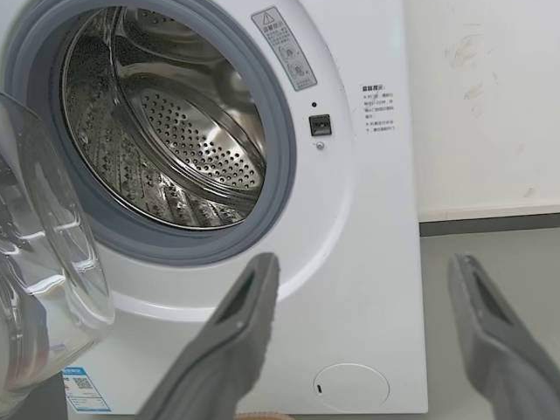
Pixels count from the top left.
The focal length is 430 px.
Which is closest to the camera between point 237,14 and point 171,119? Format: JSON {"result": "point 237,14"}
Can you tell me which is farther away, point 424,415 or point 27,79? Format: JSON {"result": "point 424,415"}
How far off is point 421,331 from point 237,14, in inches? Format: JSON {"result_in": 16.7}
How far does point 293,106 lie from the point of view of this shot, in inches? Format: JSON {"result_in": 18.6}
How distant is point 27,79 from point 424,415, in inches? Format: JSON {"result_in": 27.4}
